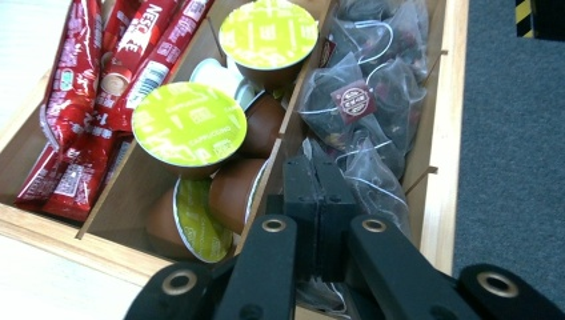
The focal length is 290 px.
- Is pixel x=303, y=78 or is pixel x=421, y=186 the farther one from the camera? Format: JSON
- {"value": "pixel x=303, y=78"}
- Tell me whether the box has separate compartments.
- Yes, the box is split into compartments by dividers.
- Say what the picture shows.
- The picture shows a dark gripper over a divided wooden box of drink packets, capsules and tea bags.
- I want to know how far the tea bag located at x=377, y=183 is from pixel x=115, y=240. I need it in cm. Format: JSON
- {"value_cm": 13.0}
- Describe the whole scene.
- A wooden box with compartments holds red packets, coffee capsules with yellow-green lids, and mesh tea bags. A dark gripper reaches in from the bottom of the view, and a blue-grey floor is visible on the right.
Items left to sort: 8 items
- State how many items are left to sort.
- 8 items
